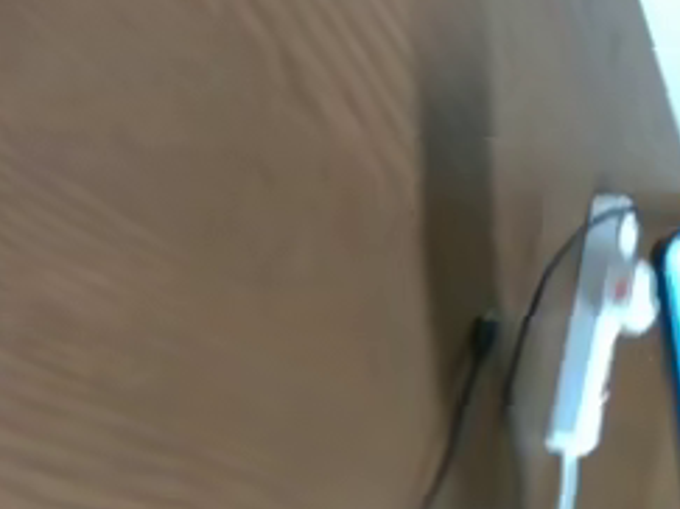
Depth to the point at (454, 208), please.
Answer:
Roughly 49.5 centimeters.
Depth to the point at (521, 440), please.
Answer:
Roughly 62.1 centimeters.
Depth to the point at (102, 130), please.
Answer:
Roughly 28.6 centimeters.
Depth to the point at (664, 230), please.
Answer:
Roughly 96.4 centimeters.
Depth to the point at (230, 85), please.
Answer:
Roughly 33.2 centimeters.
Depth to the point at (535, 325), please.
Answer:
Roughly 62.4 centimeters.
